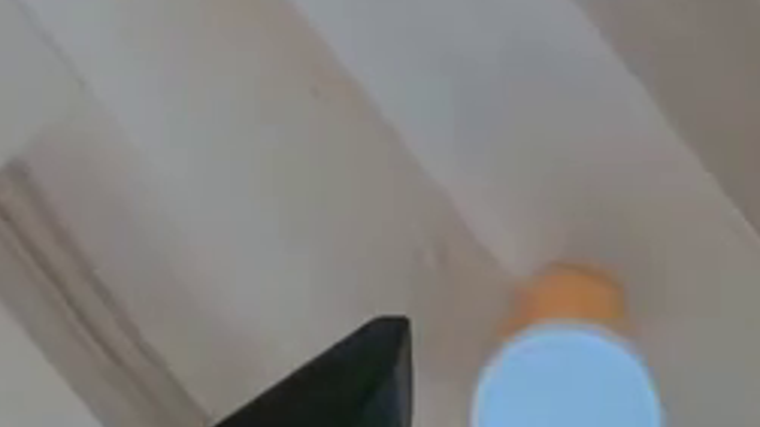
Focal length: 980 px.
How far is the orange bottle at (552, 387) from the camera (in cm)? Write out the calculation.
Actual size ≈ 2.5 cm
Opposite edges: (476, 387), (655, 387)
Size in the image = 655 - 476 = 179 px
Depth = focal length × actual size / size in the image = 980 × 2.5 / 179 = 13.7 cm
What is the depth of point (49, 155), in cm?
20.0
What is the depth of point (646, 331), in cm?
19.7
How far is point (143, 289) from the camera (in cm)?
20.2
